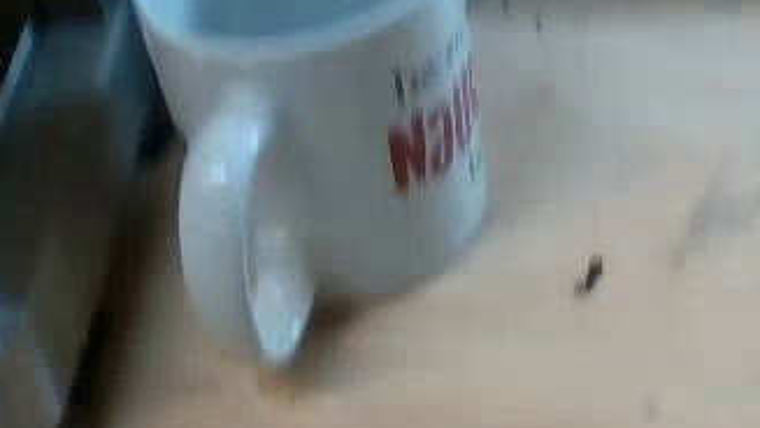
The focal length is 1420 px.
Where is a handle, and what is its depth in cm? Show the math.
Pixel: (249, 282)
Opposite edges: (218, 106), (262, 360)
Apparent size = √((262 - 218)² + (360 - 106)²) = 258 px
Actual size ≈ 6.2 cm
Depth = focal length × actual size / apparent size = 1420 × 6.2 / 258 = 34.1 cm
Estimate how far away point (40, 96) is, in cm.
39.1
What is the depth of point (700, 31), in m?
0.435
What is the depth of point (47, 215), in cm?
36.3
